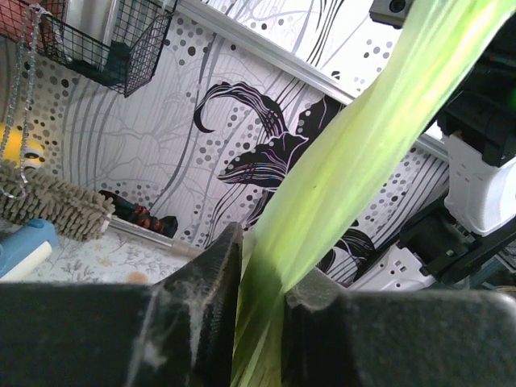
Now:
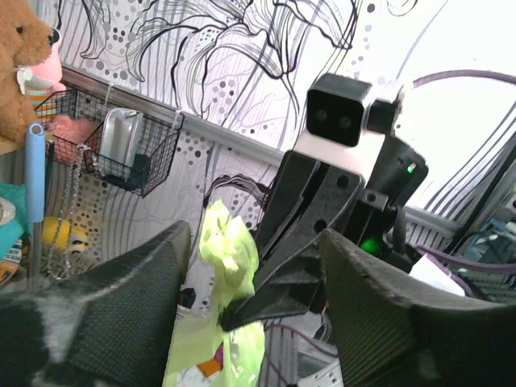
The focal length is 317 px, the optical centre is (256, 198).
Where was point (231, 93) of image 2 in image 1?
out of view
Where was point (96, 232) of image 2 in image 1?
[55, 145]
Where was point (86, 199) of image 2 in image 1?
[40, 101]
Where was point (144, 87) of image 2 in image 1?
out of view
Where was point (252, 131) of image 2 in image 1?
[264, 27]
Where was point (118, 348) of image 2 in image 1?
on the gripper
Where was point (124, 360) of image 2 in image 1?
on the gripper
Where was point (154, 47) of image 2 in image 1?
out of view
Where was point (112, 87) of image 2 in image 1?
out of view
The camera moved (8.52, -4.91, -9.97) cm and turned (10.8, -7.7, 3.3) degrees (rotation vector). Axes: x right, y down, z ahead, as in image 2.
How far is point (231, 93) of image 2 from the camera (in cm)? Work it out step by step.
In image 1: out of view, so can't triangulate
Depth: about 66.1 cm
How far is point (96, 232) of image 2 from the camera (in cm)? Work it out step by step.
In image 1: (55, 145)
Lens distortion: small
Without the rotation = (55, 145) rotated by (-10.8, 7.7, -3.3) degrees = (111, 216)
Disparity in y = 216 - 232 = -16 px
Pixels from centre = 216 - 198 = 18 px
Depth = (focal length * move down - pixels from centre * move ahead) / disparity = (317 * (-4.91) - 18 * (-9.97)) / (-16) = (-1556.47 - (-179.46)) / (-16) = -1377.01 / (-16) = 86.1 cm
